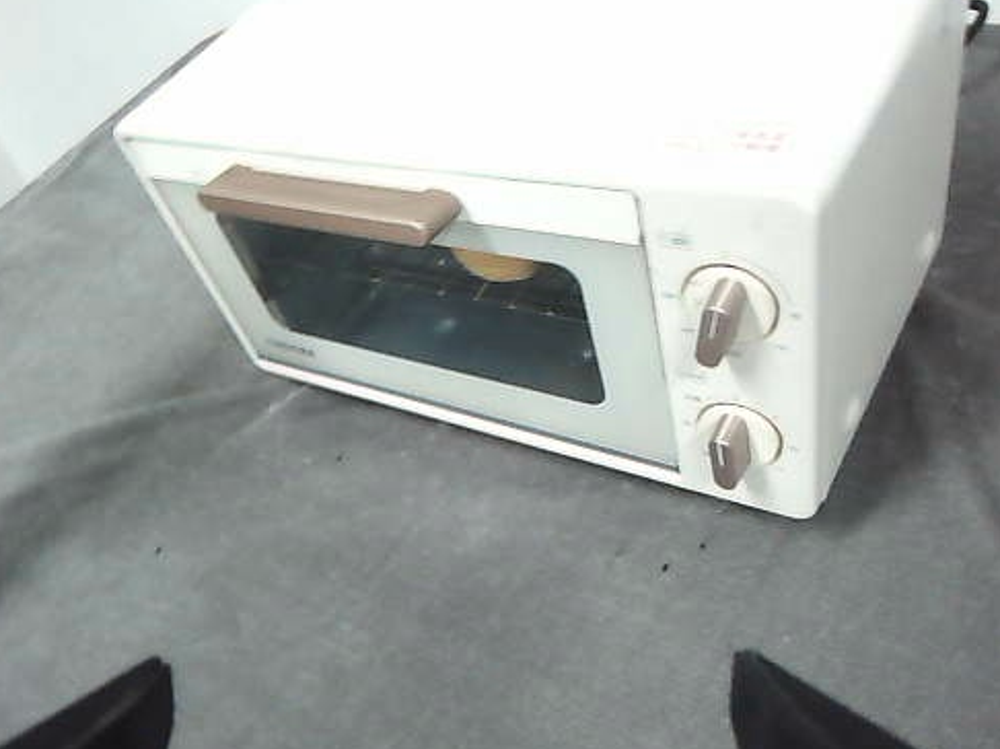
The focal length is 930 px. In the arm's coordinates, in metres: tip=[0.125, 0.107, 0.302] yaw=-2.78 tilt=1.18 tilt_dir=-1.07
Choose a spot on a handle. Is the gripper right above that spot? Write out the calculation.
Handle: at (299, 202)
Spot straight below the gripper: below the picture
Gap right in the picture ≈ -0.099 m
Gap up in the picture ≈ 0.308 m
Picture right, in the arm's axes = (cos(yaw), sin(yaw)) = (cos(-2.78), sin(-2.78)) = (-0.935, -0.354)
Picture up, in the arm's axes = (-sin(yaw), cos(yaw)) = (0.354, -0.935)
Move = gap right × picture right + gap up × picture up = -0.099 × (-0.935, -0.354) + 0.308 × (0.354, -0.935) = (0.202, -0.253) m
Target = tip + move = (0.125, 0.107) + (0.202, -0.253) = (0.327, -0.146) m
Distance to move = √(0.202² + (-0.253)²) = 0.324 m
Lined up (within 0.02 m)? 0.324 ≥ 0.02, so no
